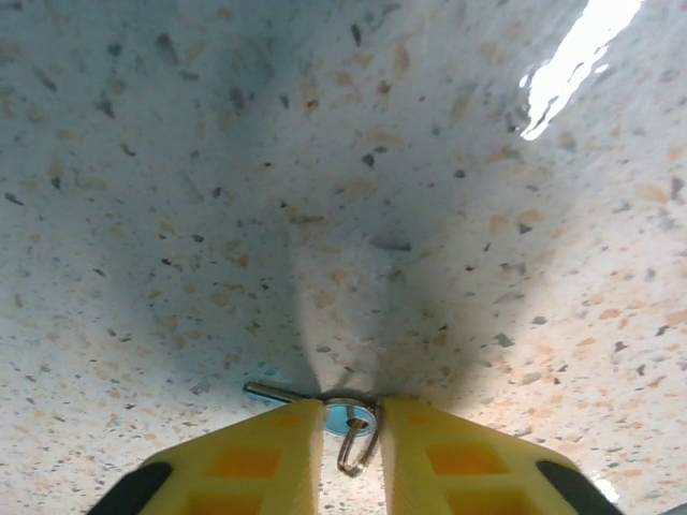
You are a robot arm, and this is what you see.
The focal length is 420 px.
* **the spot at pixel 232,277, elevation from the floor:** 0.000 m.
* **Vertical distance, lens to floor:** 0.055 m.
